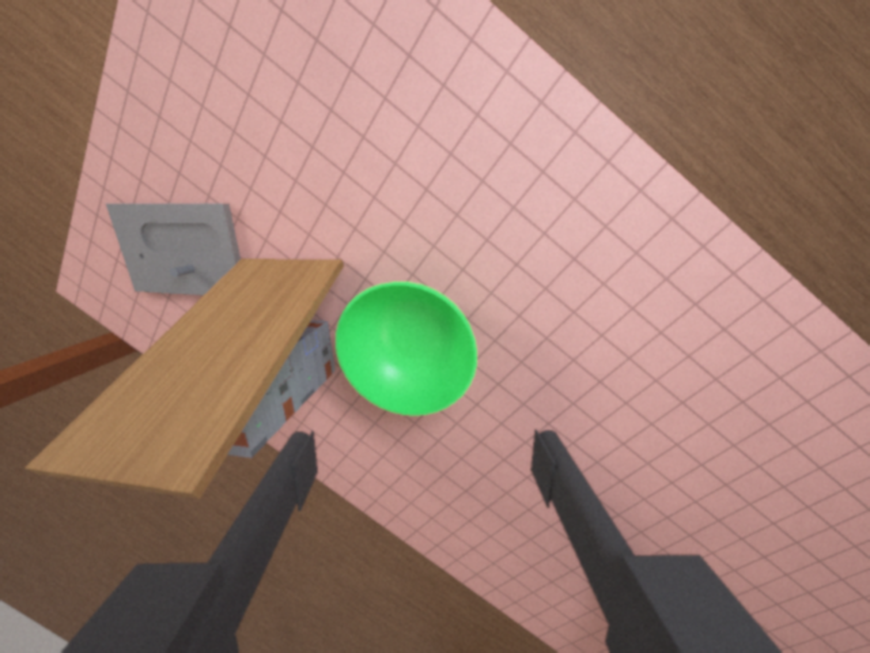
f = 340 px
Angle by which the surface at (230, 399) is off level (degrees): 67°
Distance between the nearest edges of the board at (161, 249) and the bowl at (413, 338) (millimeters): 147 mm
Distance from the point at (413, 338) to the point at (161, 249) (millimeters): 328 mm
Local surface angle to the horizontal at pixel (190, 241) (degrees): 0°
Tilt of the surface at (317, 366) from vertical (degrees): 0°
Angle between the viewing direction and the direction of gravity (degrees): 23°
